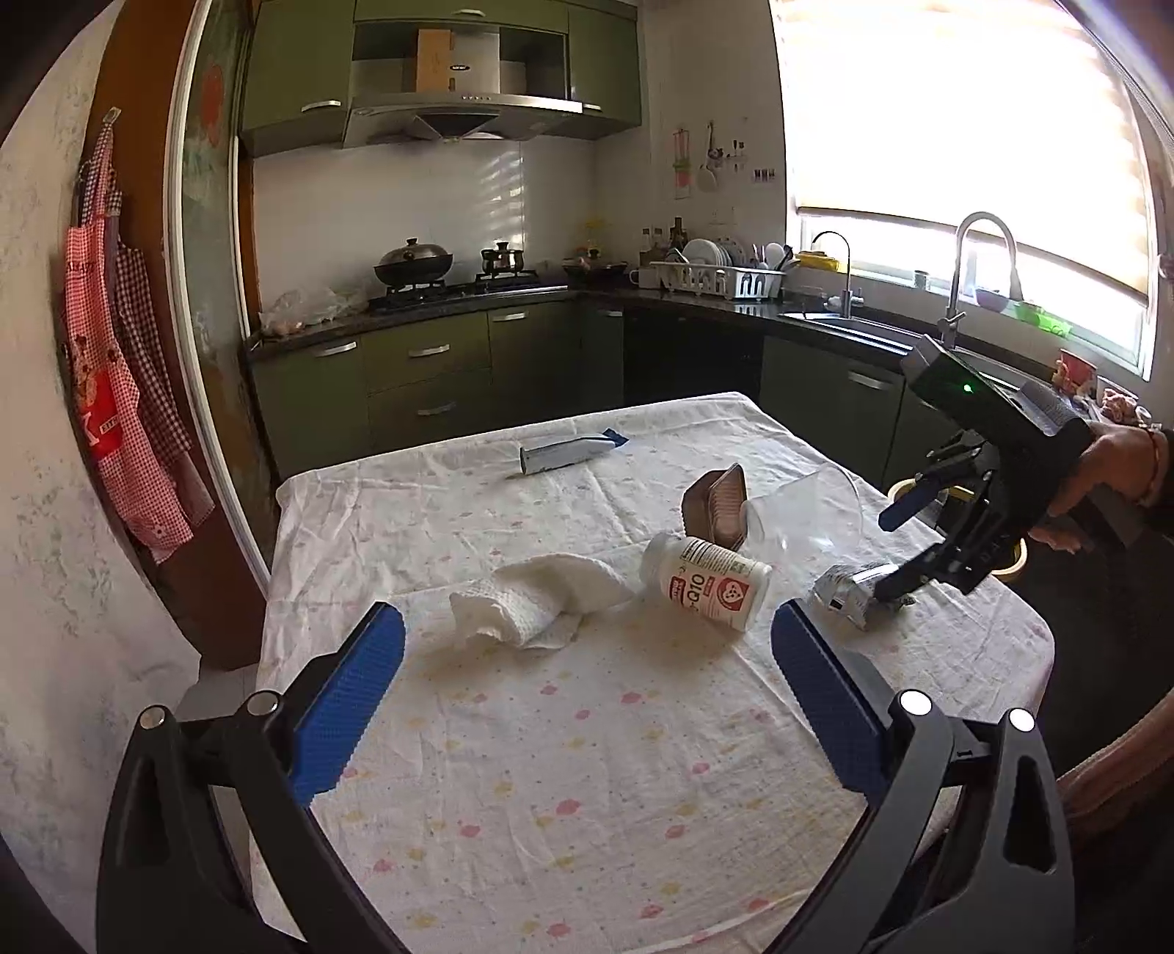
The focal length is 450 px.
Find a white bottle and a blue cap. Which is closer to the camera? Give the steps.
White bottle: pixel (708, 580), depth ≈ 26.9 cm
Blue cap: pixel (615, 437), depth ≈ 51.9 cm
Depths: 26.9 < 51.9
Answer: white bottle
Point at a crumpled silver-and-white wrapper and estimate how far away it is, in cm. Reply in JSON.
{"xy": [851, 591], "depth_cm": 26.7}
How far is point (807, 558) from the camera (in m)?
0.338
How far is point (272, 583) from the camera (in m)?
0.315
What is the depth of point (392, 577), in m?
0.330
